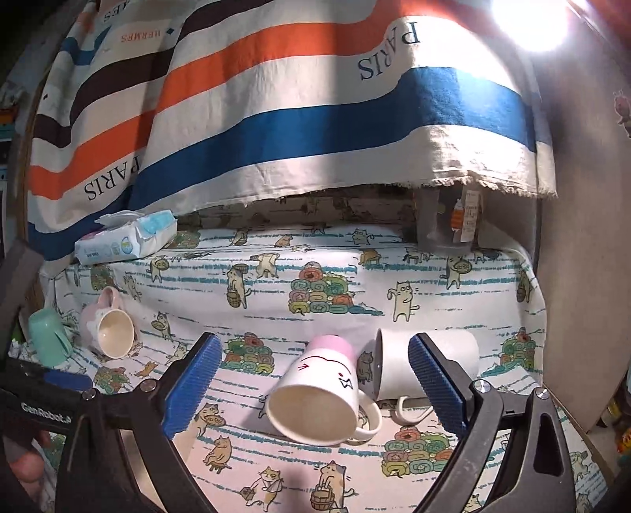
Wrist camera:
> Guess how far the point at (464, 146) is from the lens. A rough figure will do. Answer in a sentence.
It's 16 cm away.
> Depth check: is the point at (465, 121) in front of the point at (357, 319) from the camera's point of view?
yes
> Which sits further from the lens, the point at (327, 390) or the point at (283, 124)? Answer in a sentence.
The point at (283, 124) is more distant.
> The point at (282, 389): more than 10 cm from the lens or not?
yes
